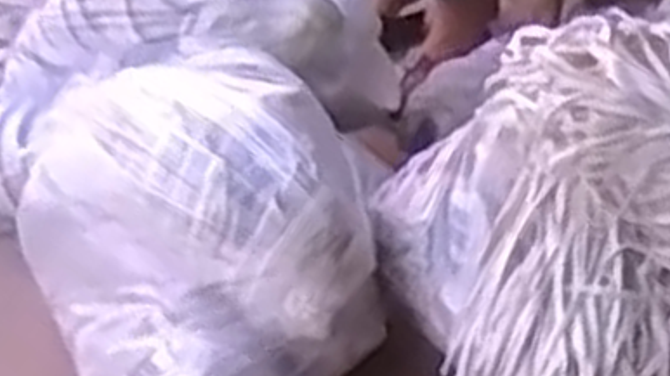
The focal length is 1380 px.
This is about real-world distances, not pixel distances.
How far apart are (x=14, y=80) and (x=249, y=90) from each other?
1.388 feet

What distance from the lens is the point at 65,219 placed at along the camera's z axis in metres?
1.505

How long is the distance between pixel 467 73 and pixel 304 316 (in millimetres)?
655

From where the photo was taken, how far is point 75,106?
1571 mm

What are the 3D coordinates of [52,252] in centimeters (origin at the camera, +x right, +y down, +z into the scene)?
(-31.3, 7.1, 153.4)

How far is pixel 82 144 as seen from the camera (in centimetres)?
146.4

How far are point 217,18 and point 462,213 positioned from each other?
1.534 feet

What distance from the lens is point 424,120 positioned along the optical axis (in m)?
1.903

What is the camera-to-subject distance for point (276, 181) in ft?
4.397

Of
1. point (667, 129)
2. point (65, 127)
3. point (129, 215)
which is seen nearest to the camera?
point (667, 129)

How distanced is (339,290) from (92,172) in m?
0.302

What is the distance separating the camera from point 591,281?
4.139ft

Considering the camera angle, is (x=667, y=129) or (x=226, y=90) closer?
(x=667, y=129)

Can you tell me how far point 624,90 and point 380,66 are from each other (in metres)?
0.581

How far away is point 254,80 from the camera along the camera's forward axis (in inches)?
59.22

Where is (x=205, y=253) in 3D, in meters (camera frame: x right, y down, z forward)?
(-0.126, 0.065, 1.350)

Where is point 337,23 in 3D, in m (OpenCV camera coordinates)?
(0.003, -0.202, 1.699)

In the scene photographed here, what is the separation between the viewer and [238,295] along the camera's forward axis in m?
1.313

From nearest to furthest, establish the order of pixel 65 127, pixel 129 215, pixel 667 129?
pixel 667 129 → pixel 129 215 → pixel 65 127

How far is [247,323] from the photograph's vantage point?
51.42 inches

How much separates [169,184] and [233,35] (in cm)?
35.6

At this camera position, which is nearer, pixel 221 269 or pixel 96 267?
pixel 221 269

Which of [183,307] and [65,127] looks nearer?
[183,307]
